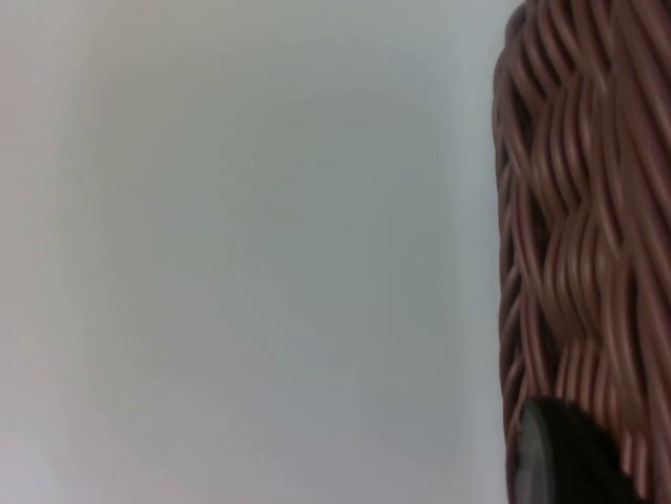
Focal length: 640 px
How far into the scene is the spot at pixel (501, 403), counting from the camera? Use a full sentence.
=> The camera is separated from the spot at pixel (501, 403) by 15.9 inches.
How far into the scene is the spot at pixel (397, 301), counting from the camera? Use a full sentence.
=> The camera is separated from the spot at pixel (397, 301) by 15.8 inches.
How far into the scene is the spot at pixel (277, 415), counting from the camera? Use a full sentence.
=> The camera is separated from the spot at pixel (277, 415) by 14.3 inches.
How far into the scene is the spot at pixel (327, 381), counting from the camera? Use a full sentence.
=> The camera is separated from the spot at pixel (327, 381) by 14.8 inches.
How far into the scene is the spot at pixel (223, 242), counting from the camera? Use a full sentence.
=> The camera is separated from the spot at pixel (223, 242) by 14.9 inches.
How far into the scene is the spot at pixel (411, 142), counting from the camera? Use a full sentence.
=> The camera is separated from the spot at pixel (411, 142) by 17.0 inches.
